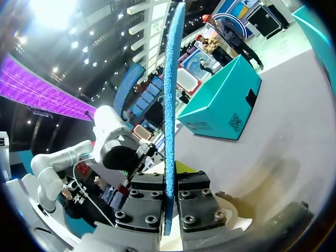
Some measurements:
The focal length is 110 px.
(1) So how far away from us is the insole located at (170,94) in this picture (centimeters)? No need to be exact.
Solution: Roughly 7 cm.
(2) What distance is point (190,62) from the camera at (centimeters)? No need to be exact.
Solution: It's roughly 742 cm from the lens.
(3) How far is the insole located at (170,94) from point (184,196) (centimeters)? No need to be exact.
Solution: About 7 cm apart.
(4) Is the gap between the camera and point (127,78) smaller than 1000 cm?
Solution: Yes
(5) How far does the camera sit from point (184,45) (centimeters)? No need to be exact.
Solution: 738 cm, roughly.
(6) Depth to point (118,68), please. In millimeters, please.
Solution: Approximately 6417 mm.
